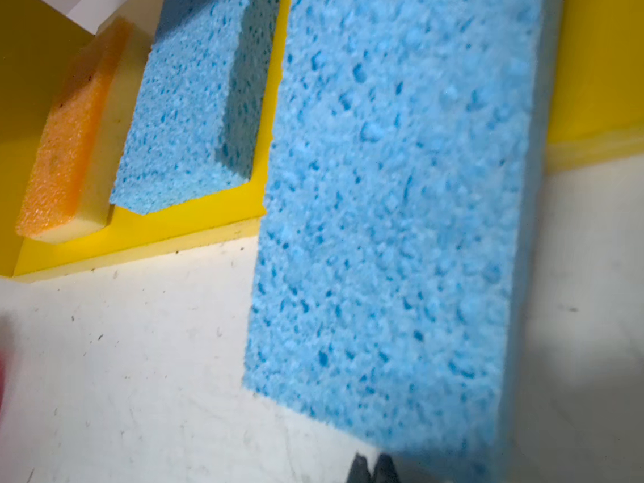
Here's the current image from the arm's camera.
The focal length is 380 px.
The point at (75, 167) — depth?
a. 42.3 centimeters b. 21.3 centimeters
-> b
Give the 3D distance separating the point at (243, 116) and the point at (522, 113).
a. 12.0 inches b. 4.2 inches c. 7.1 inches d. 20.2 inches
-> b
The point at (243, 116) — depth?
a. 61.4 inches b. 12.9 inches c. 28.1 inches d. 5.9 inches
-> d
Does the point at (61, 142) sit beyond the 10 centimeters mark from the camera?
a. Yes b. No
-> a
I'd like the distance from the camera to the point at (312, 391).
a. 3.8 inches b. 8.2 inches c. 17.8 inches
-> a
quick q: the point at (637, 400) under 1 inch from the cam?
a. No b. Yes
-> a
